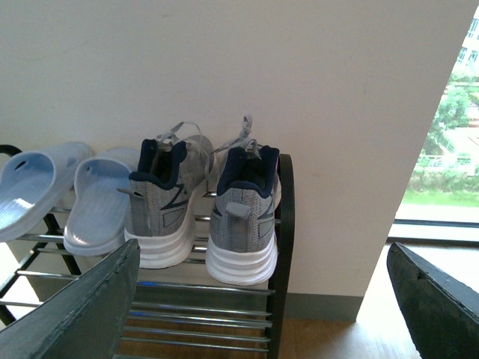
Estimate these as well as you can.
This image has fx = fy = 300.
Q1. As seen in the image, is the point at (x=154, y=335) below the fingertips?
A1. Yes.

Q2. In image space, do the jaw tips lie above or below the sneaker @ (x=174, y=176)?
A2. In the photo, the jaw tips are below the sneaker @ (x=174, y=176).

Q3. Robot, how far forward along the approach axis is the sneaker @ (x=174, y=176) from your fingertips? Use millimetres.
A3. Around 208 mm to go.

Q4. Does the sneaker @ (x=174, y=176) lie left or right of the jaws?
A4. That's left.

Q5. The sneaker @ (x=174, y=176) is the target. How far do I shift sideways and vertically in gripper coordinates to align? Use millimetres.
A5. It's 80 mm to the left and 86 mm down.

